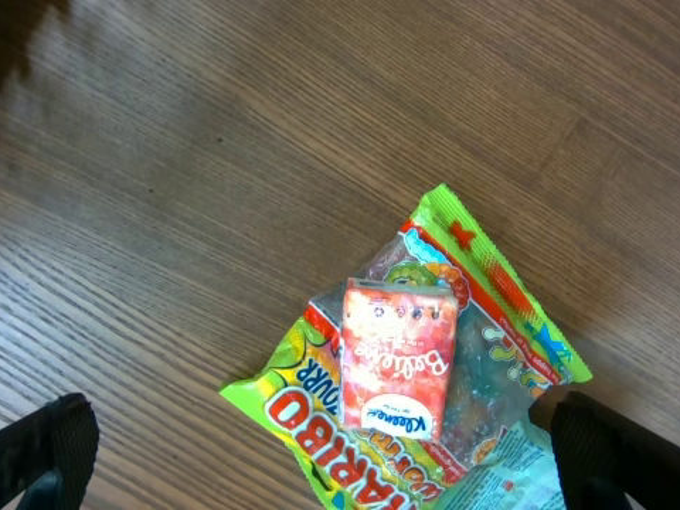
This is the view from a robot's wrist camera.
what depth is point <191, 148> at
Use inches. around 9.5 inches
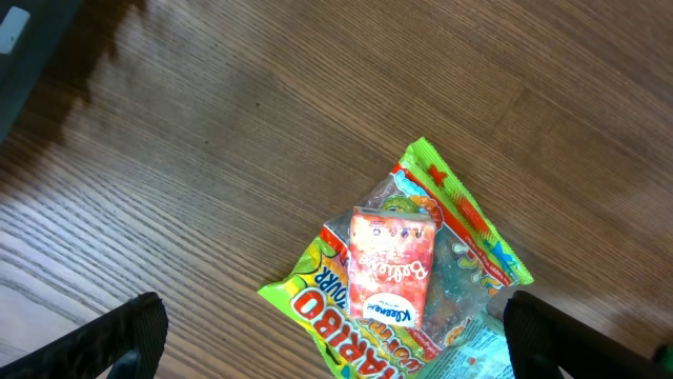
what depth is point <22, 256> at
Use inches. around 9.8 inches
